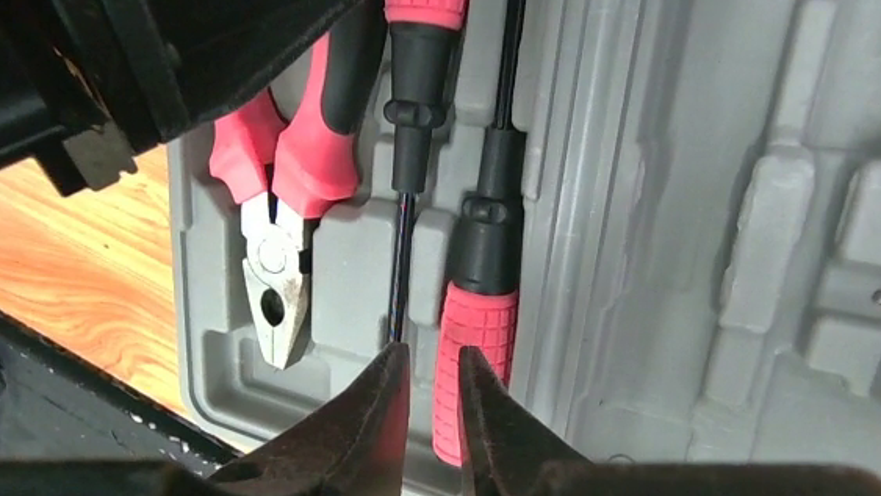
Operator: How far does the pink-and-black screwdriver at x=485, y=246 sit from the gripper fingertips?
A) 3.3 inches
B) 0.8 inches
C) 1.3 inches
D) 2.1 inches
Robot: C)
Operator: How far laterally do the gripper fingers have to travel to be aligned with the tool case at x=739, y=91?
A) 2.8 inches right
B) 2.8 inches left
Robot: A)
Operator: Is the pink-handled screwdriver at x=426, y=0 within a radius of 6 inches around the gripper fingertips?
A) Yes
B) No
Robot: A)
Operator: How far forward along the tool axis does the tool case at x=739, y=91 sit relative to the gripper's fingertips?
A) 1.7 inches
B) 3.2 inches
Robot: A)
